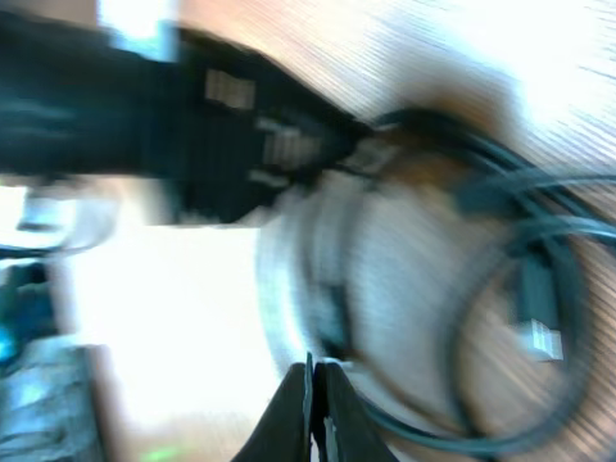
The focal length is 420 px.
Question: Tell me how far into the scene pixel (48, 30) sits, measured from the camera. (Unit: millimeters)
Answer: Roughly 137mm.

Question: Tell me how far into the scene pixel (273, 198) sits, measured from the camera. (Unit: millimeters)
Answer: Roughly 173mm.

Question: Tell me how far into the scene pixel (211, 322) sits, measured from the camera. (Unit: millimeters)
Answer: Roughly 303mm.

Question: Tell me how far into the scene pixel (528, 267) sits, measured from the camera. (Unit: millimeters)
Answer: Roughly 150mm.

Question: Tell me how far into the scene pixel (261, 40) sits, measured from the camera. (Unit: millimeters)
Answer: Roughly 296mm.

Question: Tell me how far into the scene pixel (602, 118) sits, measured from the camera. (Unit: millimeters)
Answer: Roughly 137mm.

